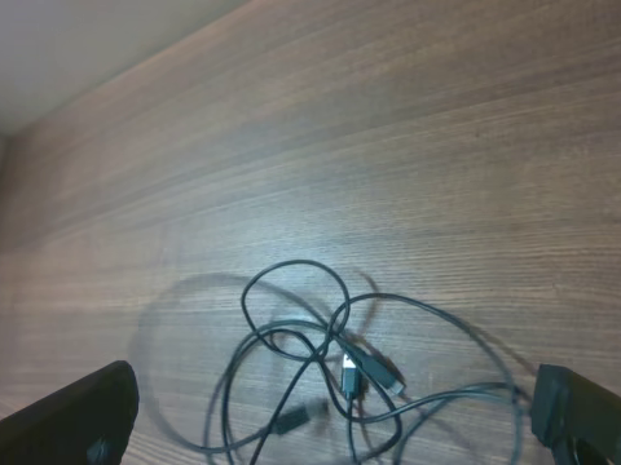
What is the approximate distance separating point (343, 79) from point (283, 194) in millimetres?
121

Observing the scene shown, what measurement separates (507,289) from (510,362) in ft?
0.143

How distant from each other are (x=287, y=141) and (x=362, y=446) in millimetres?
275

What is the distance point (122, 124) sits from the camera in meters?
0.637

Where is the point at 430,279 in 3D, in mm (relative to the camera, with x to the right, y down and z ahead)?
(84, 33, 287)

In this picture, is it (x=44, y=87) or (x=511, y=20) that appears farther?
(x=44, y=87)

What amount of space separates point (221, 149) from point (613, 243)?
380mm

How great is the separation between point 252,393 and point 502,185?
0.256m

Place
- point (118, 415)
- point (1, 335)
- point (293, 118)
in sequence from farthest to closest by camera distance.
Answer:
point (1, 335) > point (293, 118) > point (118, 415)

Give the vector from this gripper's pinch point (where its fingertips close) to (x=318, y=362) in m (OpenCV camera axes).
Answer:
(0.000, 0.065, 0.228)

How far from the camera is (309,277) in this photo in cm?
35.1

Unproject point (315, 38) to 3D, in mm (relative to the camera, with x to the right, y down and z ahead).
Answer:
(5, -201, 431)

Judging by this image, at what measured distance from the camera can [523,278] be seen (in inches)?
9.87

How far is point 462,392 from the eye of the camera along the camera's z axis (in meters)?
0.254

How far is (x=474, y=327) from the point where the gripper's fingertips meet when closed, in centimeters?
19.5

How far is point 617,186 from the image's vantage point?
232 mm

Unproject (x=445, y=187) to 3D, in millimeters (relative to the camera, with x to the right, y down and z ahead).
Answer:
(99, -33, 299)

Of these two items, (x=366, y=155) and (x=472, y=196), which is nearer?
(x=472, y=196)

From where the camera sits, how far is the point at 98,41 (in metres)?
0.639

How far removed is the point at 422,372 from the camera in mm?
273

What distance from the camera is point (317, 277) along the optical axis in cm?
34.6

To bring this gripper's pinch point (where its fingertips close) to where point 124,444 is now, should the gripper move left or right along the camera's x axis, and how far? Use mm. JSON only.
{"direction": "left", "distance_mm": 47}

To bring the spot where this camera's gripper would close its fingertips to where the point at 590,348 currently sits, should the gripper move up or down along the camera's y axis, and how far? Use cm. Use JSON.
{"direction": "down", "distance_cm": 3.0}

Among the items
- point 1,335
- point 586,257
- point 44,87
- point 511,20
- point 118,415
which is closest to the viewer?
point 118,415

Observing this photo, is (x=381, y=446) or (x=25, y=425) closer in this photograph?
(x=25, y=425)

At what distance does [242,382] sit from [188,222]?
193 mm

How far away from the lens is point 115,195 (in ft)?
1.932
